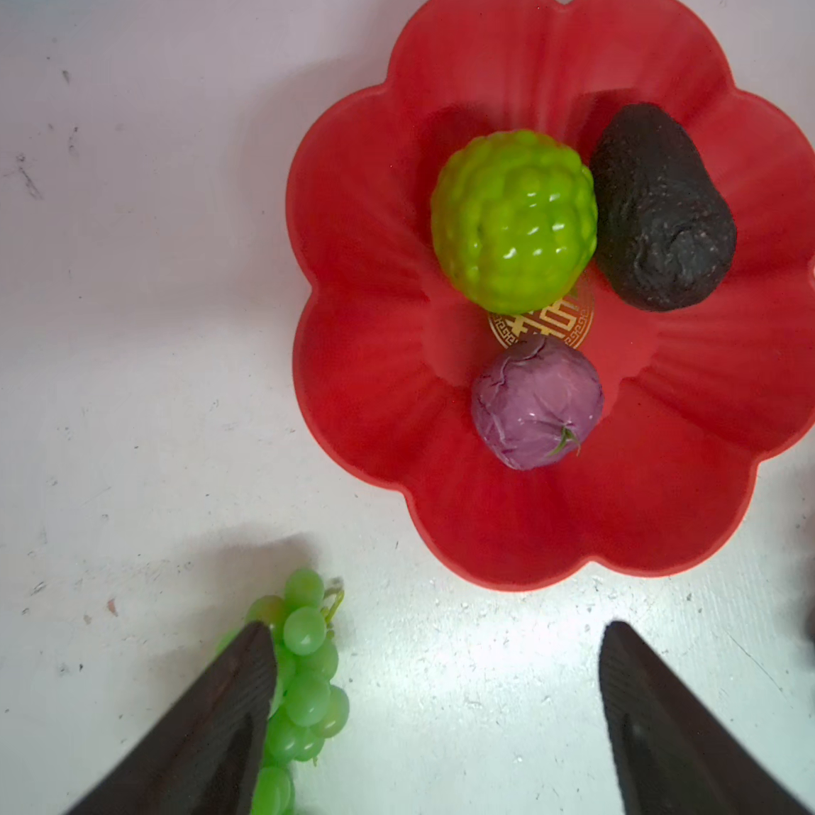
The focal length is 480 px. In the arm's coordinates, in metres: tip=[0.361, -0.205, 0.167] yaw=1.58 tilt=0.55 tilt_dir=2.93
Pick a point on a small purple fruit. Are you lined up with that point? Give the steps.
Small purple fruit: pixel (538, 391)
Going straight down, the gripper lands at: (394, 506)
Error right in the image: about 0.059 m
Error up in the image: about 0.053 m
Image right, in the arm's axes = (cos(yaw), sin(yaw)) = (cos(1.58), sin(1.58)) = (-0.009, 1.000)
Image up, in the arm's axes = (-sin(yaw), cos(yaw)) = (-1.000, -0.009)
Move = error right * image right + error up * image up = 0.059 * (-0.009, 1.000) + 0.053 * (-1.000, -0.009) = (-0.054, 0.059) m
Target = tip + move = (0.361, -0.205) + (-0.054, 0.059) = (0.307, -0.146) m
Distance to move = sqrt((-0.054)^2 + 0.059^2) = 0.080 m
Lined up (within 0.02 m)? 0.080 >= 0.02, so no
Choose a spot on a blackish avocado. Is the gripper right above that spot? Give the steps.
Blackish avocado: pixel (666, 222)
Going straight down, the gripper lands at: (394, 506)
Error right in the image: about 0.117 m
Error up in the image: about 0.123 m
Image right, in the arm's axes = (cos(yaw), sin(yaw)) = (cos(1.58), sin(1.58)) = (-0.009, 1.000)
Image up, in the arm's axes = (-sin(yaw), cos(yaw)) = (-1.000, -0.009)
Move = error right * image right + error up * image up = 0.117 * (-0.009, 1.000) + 0.123 * (-1.000, -0.009) = (-0.124, 0.116) m
Target = tip + move = (0.361, -0.205) + (-0.124, 0.116) = (0.237, -0.089) m
Distance to move = sqrt((-0.124)^2 + 0.116^2) = 0.170 m
Lined up (within 0.02 m)? 0.170 >= 0.02, so no
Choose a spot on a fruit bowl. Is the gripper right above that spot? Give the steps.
Fruit bowl: pixel (718, 373)
Going straight down, the gripper lands at: (394, 506)
Error right in the image: about 0.170 m
Error up in the image: about 0.064 m
Image right, in the arm's axes = (cos(yaw), sin(yaw)) = (cos(1.58), sin(1.58)) = (-0.009, 1.000)
Image up, in the arm's axes = (-sin(yaw), cos(yaw)) = (-1.000, -0.009)
Move = error right * image right + error up * image up = 0.170 * (-0.009, 1.000) + 0.064 * (-1.000, -0.009) = (-0.066, 0.169) m
Target = tip + move = (0.361, -0.205) + (-0.066, 0.169) = (0.295, -0.036) m
Distance to move = sqrt((-0.066)^2 + 0.169^2) = 0.181 m
Lined up (within 0.02 m)? 0.181 >= 0.02, so no
